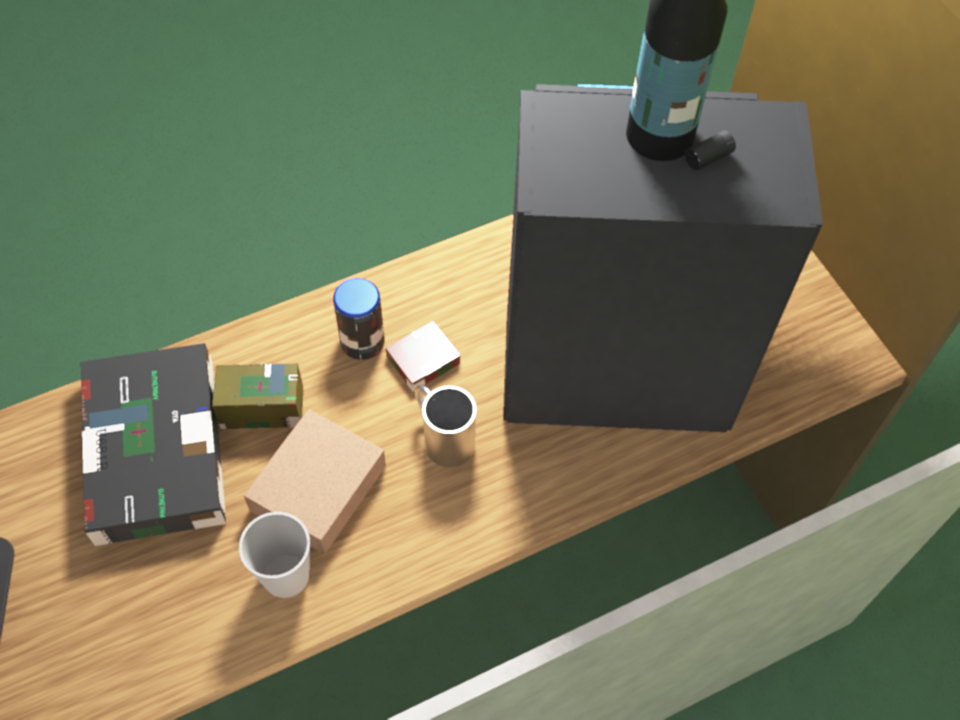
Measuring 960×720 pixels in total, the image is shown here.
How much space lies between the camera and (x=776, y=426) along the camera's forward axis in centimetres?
165.1

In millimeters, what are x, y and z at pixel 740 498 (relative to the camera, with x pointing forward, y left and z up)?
(2350, -527, -280)

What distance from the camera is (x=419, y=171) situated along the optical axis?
2.767 m

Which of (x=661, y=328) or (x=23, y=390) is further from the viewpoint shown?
(x=23, y=390)

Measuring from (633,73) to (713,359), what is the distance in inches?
64.44

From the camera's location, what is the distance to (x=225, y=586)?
151.9 centimetres

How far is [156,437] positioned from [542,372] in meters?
0.528

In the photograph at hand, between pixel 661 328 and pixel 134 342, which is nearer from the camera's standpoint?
pixel 661 328

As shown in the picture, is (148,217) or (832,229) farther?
(148,217)

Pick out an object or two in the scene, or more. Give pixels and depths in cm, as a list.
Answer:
- box [317, 478]: 154.4 cm

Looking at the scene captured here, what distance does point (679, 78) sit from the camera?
1.164 m

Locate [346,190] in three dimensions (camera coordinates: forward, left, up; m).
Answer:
(2.734, 0.314, 0.399)

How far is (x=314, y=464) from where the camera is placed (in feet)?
5.098

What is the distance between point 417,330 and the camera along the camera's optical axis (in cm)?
169.3

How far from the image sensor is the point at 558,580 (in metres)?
2.257

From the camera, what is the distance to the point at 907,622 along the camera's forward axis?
7.299 feet

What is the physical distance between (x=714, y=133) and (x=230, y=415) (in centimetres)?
75.3

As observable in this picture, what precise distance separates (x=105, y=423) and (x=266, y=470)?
0.234 m
